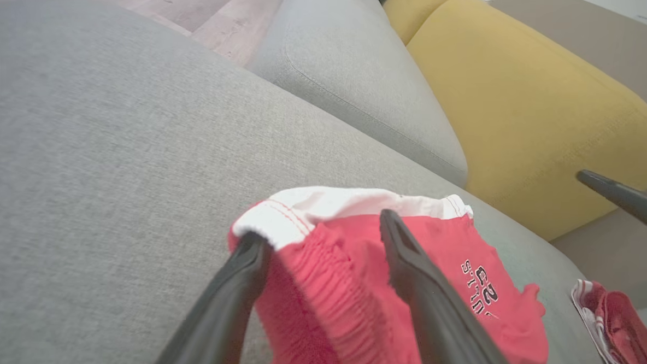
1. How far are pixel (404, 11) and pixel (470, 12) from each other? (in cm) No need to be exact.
~64 cm
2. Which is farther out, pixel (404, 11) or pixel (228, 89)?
pixel (404, 11)
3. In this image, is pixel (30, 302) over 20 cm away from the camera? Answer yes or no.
no
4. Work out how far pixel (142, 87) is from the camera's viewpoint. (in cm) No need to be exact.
~21 cm
